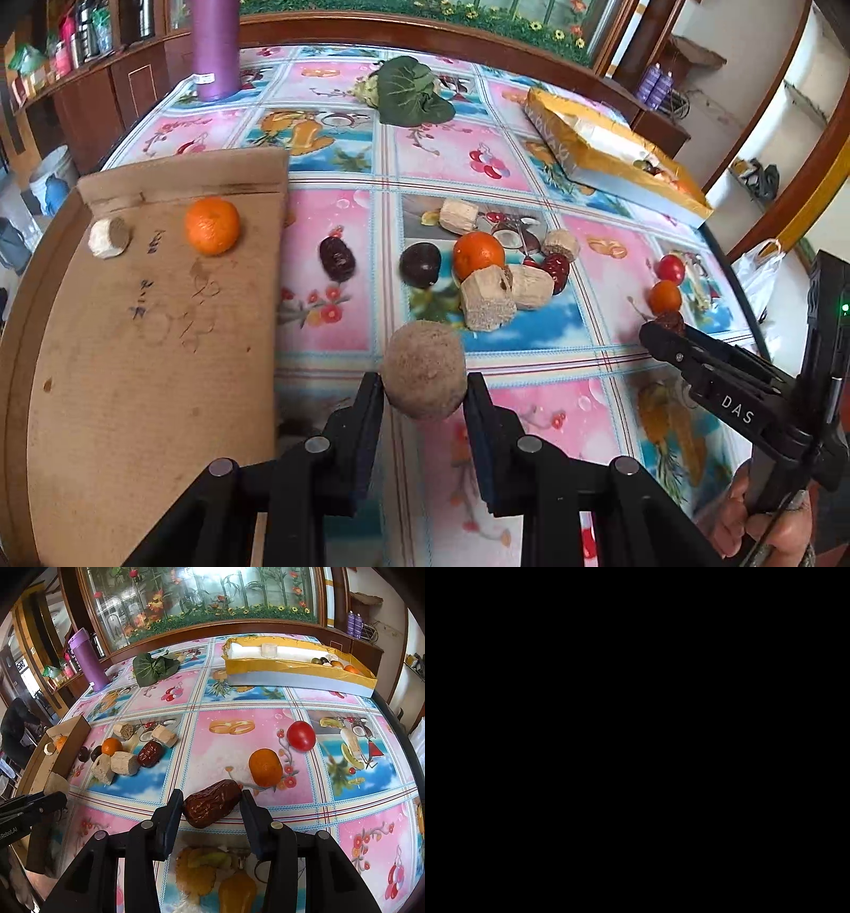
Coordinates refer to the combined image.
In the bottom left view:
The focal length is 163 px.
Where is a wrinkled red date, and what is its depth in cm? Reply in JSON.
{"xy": [212, 806], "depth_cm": 10.1}
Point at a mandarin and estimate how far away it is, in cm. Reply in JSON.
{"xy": [266, 767], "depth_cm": 12.5}
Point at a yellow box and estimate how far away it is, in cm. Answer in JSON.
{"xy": [300, 673], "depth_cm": 19.7}
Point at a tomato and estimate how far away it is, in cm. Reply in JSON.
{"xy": [300, 735], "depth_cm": 14.1}
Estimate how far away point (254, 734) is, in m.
0.179
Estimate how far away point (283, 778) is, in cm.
14.1
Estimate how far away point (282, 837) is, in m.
0.063
